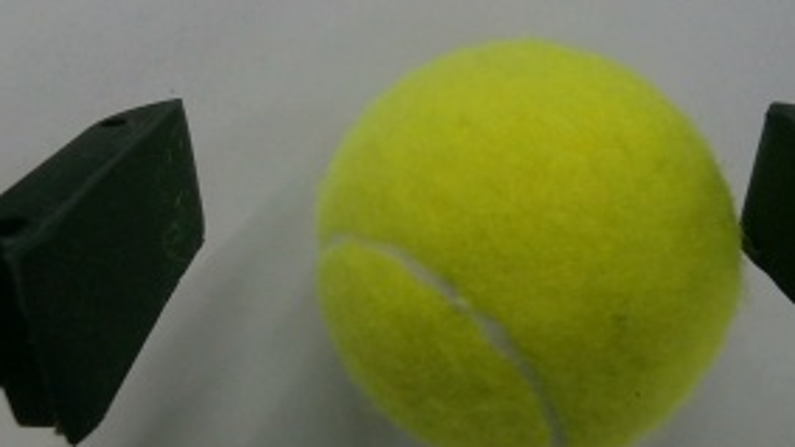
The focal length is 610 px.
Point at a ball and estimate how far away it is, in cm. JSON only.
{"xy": [526, 254], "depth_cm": 7.0}
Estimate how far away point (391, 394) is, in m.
0.082
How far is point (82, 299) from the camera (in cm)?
6.7
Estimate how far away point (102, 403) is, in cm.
7.0
